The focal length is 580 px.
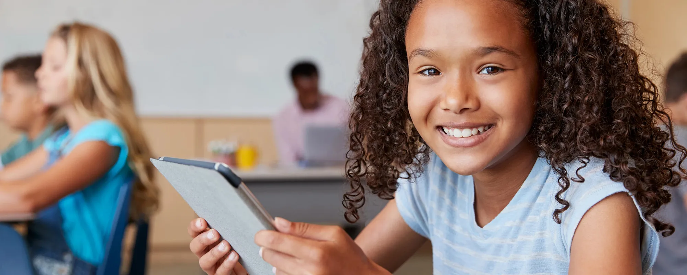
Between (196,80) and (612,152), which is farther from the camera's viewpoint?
(196,80)

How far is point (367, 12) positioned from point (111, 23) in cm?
212

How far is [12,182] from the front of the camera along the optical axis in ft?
6.17

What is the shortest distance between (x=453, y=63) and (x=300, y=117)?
392cm

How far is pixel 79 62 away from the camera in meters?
2.04

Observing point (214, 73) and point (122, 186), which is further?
point (214, 73)

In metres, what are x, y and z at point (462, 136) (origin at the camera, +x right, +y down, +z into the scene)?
(0.18, 0.00, 0.86)

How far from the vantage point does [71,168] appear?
186 centimetres

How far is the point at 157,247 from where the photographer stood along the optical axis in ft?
15.7

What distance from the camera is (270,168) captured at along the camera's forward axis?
11.3ft

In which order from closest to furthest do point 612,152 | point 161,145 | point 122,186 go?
point 612,152, point 122,186, point 161,145

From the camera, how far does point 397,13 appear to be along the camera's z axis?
100cm

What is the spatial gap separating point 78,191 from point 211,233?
51.3 inches

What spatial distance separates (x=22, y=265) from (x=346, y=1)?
3871 millimetres

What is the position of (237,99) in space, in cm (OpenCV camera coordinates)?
(-90, -32, 488)

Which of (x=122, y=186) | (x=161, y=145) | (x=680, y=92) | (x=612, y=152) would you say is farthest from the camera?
(x=161, y=145)

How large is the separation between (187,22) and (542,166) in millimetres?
4276

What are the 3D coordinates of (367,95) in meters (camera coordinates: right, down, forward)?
(0.05, -0.08, 1.09)

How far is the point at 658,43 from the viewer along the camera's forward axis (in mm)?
4812

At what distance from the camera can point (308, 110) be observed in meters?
4.77

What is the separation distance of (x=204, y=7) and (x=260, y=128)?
1.10 m

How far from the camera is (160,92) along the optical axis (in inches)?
185
